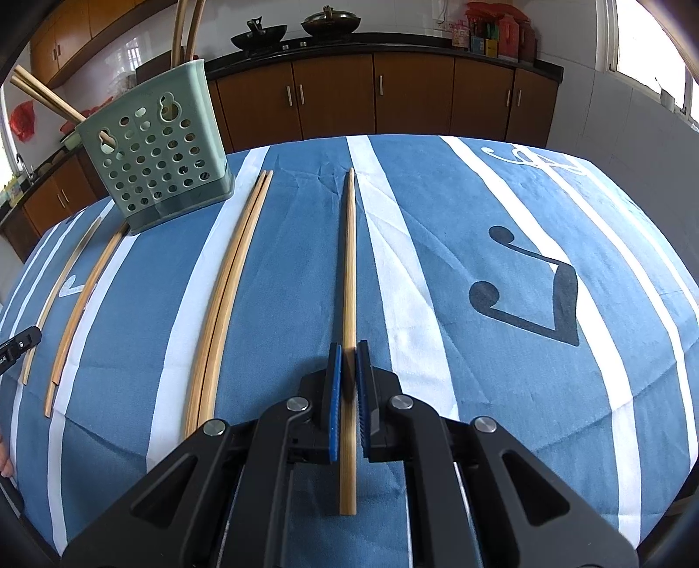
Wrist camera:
Query: Give me the range from the camera to the surface at column 392, row 116. Tell me briefly.
Result: 1.171m, roughly.
Query: Give me the range from the camera to the surface at column 475, row 193. Tell me briefly.
Result: 0.225m, roughly.
Query: Give me the range from the camera to the surface at column 493, row 144. Tell me briefly.
Result: 0.319m, roughly.
Query: Give me the range from the camera to the surface at column 525, row 330. Tell me briefly.
Result: 0.132m, roughly.
Query: Give me the range from the camera to the surface at column 293, row 432. Tell me briefly.
Result: 0.069m, roughly.
Query: Give me the range from the camera to the surface at column 404, row 95. Tell me briefly.
Result: 1.080m, roughly.
Query: How far is the surface at column 293, row 432 located from the surface at column 432, row 244? Tell me briefly.
Result: The distance is about 0.151m.
Query: Distance of the surface at column 404, row 95 relative to the surface at column 525, row 330? Tell me briefly.
Result: Around 1.362m.
